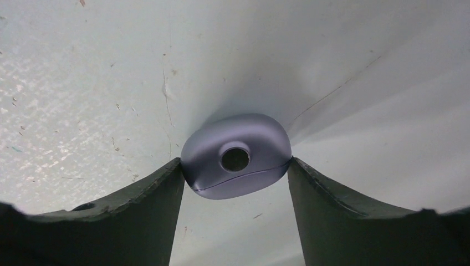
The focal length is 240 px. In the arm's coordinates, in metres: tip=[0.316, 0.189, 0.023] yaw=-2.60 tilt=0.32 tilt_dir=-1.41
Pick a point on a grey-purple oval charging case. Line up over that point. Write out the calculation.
Grey-purple oval charging case: at (235, 152)
Where the gripper would land: (236, 161)
Error right in the image ≈ -0.001 m
Error up in the image ≈ 0.016 m
Image right, in the arm's axes = (cos(yaw), sin(yaw)) = (cos(-2.60), sin(-2.60)) = (-0.857, -0.516)
Image up, in the arm's axes = (-sin(yaw), cos(yaw)) = (0.516, -0.857)
Move = error right · image right + error up · image up = -0.001 · (-0.857, -0.516) + 0.016 · (0.516, -0.857) = (0.009, -0.013) m
Goal = tip + move = (0.316, 0.189) + (0.009, -0.013) = (0.325, 0.176) m
Length of the move = √(0.009² + (-0.013)²) = 0.016 m
Lined up before the move (within 0.02 m)? 0.016 < 0.02, so yes
